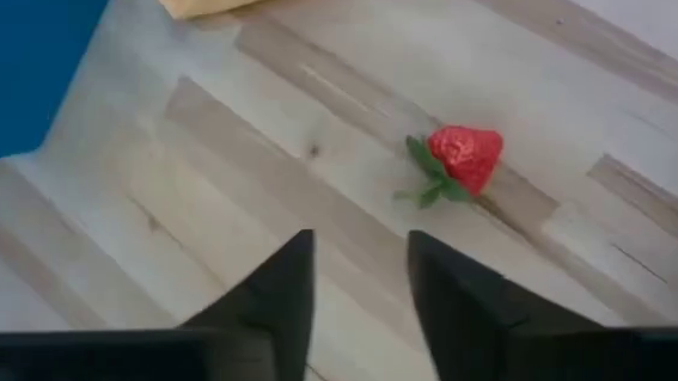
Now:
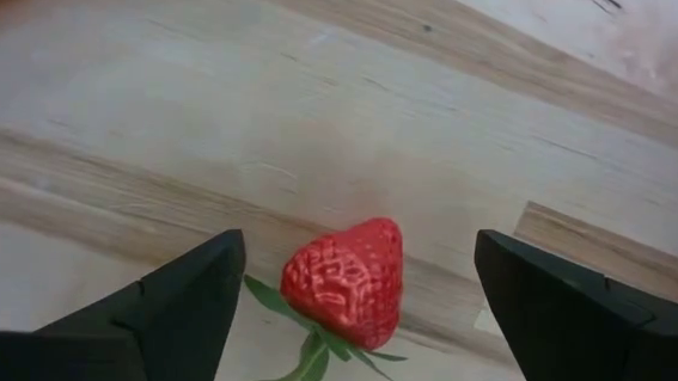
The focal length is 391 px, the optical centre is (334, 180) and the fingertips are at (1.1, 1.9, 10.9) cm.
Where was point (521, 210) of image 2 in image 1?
[597, 158]
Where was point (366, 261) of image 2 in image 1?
[475, 140]
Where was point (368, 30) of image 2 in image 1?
[519, 19]
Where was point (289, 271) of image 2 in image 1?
[432, 136]
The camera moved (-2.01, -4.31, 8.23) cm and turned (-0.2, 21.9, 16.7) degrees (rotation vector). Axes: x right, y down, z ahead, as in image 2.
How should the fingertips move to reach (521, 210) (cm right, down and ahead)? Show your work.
In image 1: (597, 158)
Lens distortion: small
Corrected for the turn = (597, 158) rotated by (0.2, -21.9, -16.7) degrees = (405, 116)
Parallax in x = 405 − 521 = -116 px
Pixels from centre = 405 − 334 = 71 px
Depth = (focal length × move right − pixels from centre × move ahead) ÷ parallax = (391 × (-2.01) − 71 × 8.23) ÷ (-116) = (-785.91 − 584.33) ÷ (-116) = -1370.24 ÷ (-116) = 11.8 cm
Right of the camera = (x − centre x) × depth ÷ focal length = (521 − 334) × 11.8 ÷ 391 = 5.6 cm
Down from the camera = (y − centre y) × depth ÷ focal length = (210 − 180) × 11.8 ÷ 391 = 0.9 cm
From the fingertips = (right, down, depth) − fingertips = (5.6, 0.9, 11.8) − (1.1, 1.9, 10.9) = (4.5, -1.0, 0.9) cm
If I closed now, would that point be between the fingertips? maybe
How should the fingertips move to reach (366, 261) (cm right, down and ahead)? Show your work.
In image 1: (475, 140)
Lens distortion: small
Corrected for the turn = (475, 140) rotated by (0.2, -21.9, -16.7) degrees = (305, 125)
Parallax in y = 125 − 261 = -136 px
Pixels from centre = 125 − 180 = -55 px
Depth = (focal length × move down − pixels from centre × move ahead) ÷ parallax = (391 × (-4.31) − (-55) × 8.23) ÷ (-136) = (-1685.21 − (-452.65)) ÷ (-136) = -1232.56 ÷ (-136) = 9.1 cm
Right of the camera = (x − centre x) × depth ÷ focal length = (366 − 334) × 9.1 ÷ 391 = 0.7 cm
Down from the camera = (y − centre y) × depth ÷ focal length = (261 − 180) × 9.1 ÷ 391 = 1.9 cm
From the fingertips = (right, down, depth) − fingertips = (0.7, 1.9, 9.1) − (1.1, 1.9, 10.9) = (-0.4, 0.0, -1.8) cm
If I closed now, would that point be between the fingertips? yes
